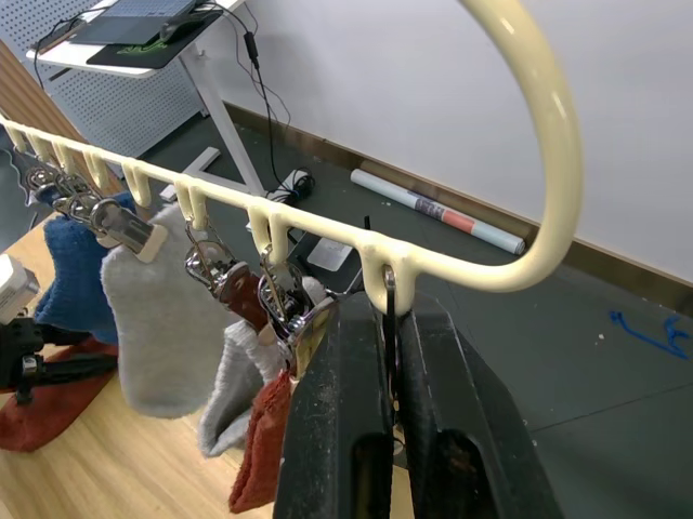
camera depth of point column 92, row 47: 105.8cm.
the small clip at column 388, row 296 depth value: 8.4cm.
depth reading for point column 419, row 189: 132.0cm.
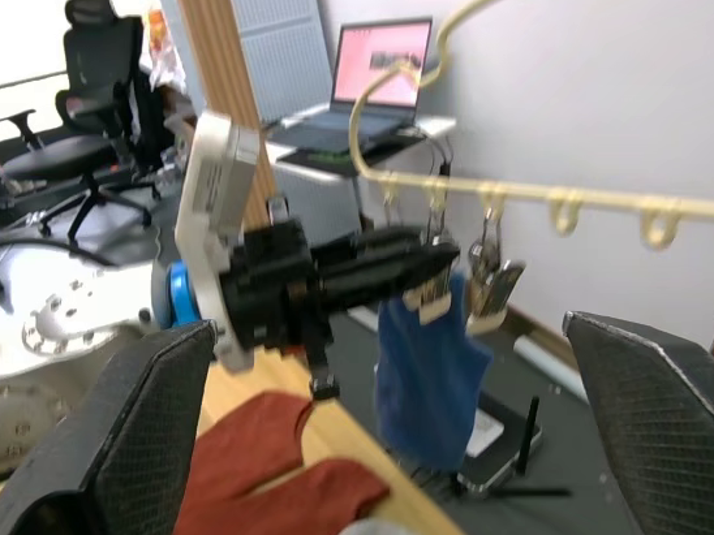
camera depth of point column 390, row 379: 33.1cm.
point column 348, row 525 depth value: 35.7cm.
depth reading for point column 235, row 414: 45.9cm.
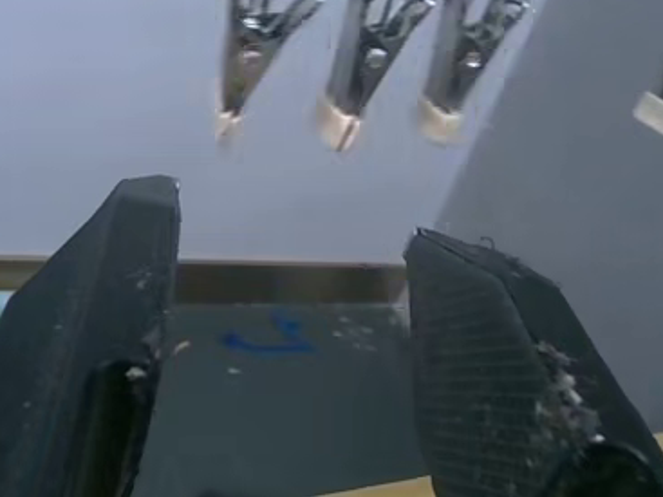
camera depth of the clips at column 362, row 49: 22.6cm.
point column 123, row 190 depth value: 8.3cm.
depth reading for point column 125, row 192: 8.3cm.
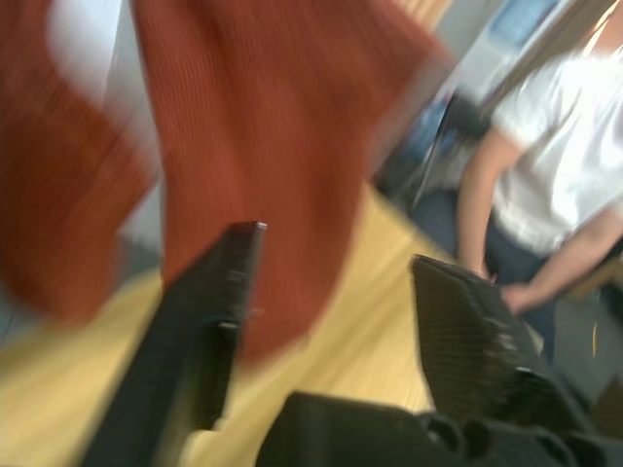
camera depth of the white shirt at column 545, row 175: 82.2cm.
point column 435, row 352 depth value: 8.3cm.
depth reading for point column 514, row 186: 86.3cm.
